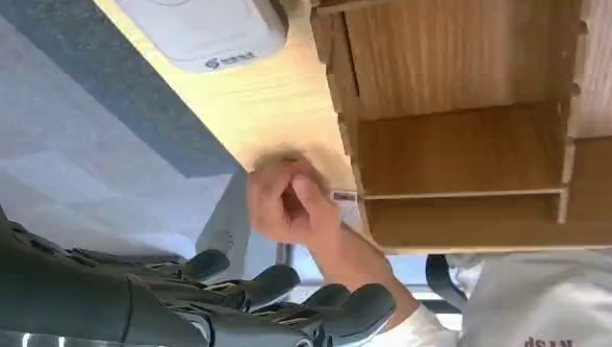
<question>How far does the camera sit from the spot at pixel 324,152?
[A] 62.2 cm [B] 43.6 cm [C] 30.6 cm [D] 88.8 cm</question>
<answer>[B]</answer>
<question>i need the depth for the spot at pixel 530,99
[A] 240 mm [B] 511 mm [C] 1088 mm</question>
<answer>[A]</answer>
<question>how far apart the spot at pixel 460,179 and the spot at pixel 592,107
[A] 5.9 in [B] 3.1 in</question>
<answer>[B]</answer>
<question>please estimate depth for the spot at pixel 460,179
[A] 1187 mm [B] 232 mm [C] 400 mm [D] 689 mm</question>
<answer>[B]</answer>
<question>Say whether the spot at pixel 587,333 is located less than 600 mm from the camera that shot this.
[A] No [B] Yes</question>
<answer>[A]</answer>
